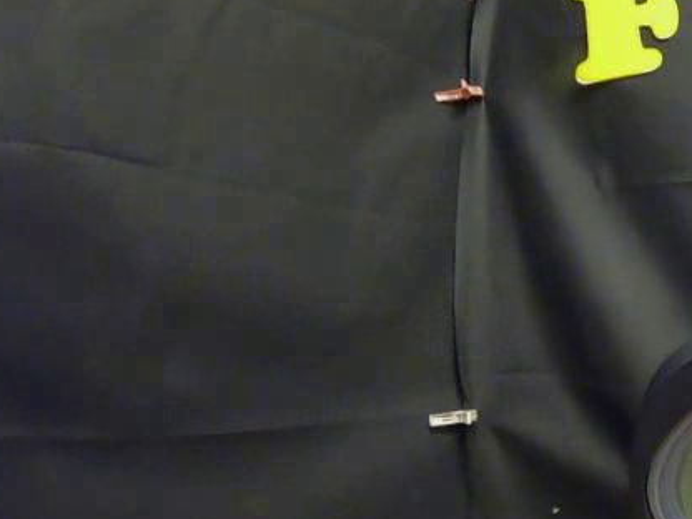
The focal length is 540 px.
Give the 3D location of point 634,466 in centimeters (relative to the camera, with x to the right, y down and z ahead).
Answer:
(17.2, 14.9, 27.2)

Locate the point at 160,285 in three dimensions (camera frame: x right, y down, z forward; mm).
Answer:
(-265, 30, 715)

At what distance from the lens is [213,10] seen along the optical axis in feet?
2.609

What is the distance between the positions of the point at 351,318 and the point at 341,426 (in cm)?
19.9

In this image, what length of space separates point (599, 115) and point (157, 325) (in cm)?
84.7

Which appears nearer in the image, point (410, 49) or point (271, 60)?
point (271, 60)

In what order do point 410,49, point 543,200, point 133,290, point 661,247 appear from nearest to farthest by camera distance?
1. point 133,290
2. point 661,247
3. point 543,200
4. point 410,49

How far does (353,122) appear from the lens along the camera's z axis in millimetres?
944

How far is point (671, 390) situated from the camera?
0.246m

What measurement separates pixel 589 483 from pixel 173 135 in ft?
3.091

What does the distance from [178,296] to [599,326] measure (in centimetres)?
67.2

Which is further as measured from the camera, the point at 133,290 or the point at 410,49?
the point at 410,49

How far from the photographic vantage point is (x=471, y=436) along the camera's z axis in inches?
37.92

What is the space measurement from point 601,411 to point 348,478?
1.491ft

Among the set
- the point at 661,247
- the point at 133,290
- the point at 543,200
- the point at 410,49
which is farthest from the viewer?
the point at 410,49

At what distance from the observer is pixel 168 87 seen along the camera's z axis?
74.8 centimetres

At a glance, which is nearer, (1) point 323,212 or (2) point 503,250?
(1) point 323,212

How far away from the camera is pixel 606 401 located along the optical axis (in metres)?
0.788

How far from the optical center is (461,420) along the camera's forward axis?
950 mm

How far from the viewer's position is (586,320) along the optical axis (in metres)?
0.832

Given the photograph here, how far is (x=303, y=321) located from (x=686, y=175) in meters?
0.685

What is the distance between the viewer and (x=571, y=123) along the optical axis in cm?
93.5

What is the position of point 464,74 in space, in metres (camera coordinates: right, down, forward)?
(0.233, -0.482, 1.138)
